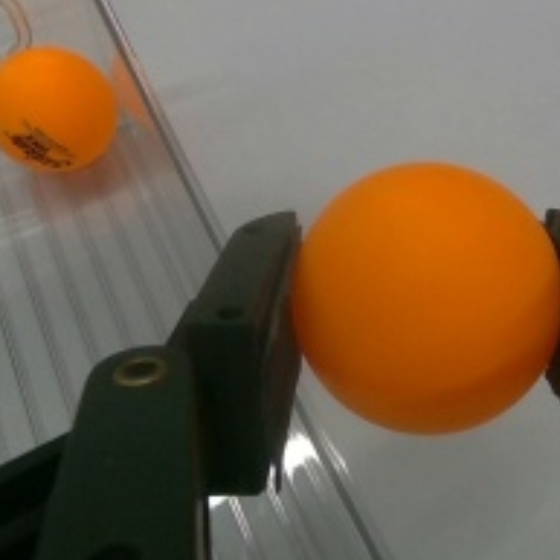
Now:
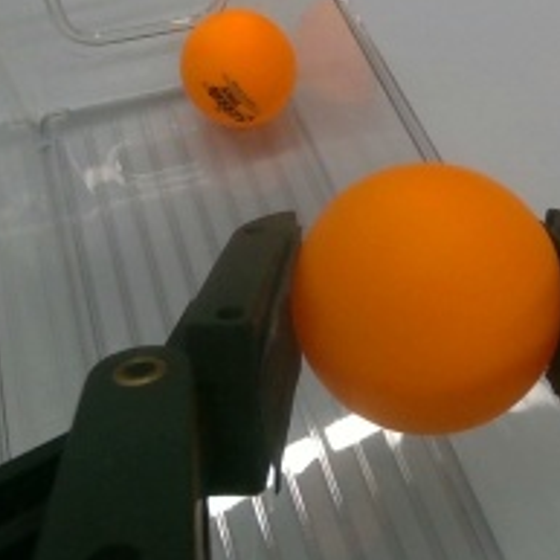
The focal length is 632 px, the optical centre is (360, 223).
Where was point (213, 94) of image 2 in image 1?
[17, 143]
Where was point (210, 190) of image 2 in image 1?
[35, 242]
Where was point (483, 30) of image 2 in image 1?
[332, 37]
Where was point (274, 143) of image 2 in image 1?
[106, 183]
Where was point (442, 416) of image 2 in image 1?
on the gripper
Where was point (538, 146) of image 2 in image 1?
[390, 157]
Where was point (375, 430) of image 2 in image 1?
hidden
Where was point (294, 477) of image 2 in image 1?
hidden
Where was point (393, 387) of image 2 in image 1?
on the gripper
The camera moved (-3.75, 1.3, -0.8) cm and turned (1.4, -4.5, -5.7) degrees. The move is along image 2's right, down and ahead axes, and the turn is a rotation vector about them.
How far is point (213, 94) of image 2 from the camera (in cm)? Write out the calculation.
Match in image 1: (17, 143)
Lens distortion: small
Without the rotation = (17, 143) rotated by (-1.4, 4.5, 5.7) degrees = (88, 131)
Parallax in x = 88 − 213 = -125 px
Pixels from centre = 88 − 360 = -272 px
Depth = (focal length × move right − pixels from centre × move ahead) ÷ parallax = (632 × (-3.75) − (-272) × (-0.8)) ÷ (-125) = (-2370 − 217.6) ÷ (-125) = -2587.6 ÷ (-125) = 20.7 cm
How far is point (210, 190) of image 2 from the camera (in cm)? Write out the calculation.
Match in image 1: (35, 242)
Lens distortion: small
Without the rotation = (35, 242) rotated by (-1.4, 4.5, 5.7) degrees = (94, 228)
Parallax in x = 94 − 210 = -116 px
Pixels from centre = 94 − 360 = -266 px
Depth = (focal length × move right − pixels from centre × move ahead) ÷ parallax = (632 × (-3.75) − (-266) × (-0.8)) ÷ (-116) = (-2370 − 212.8) ÷ (-116) = -2582.8 ÷ (-116) = 22.3 cm
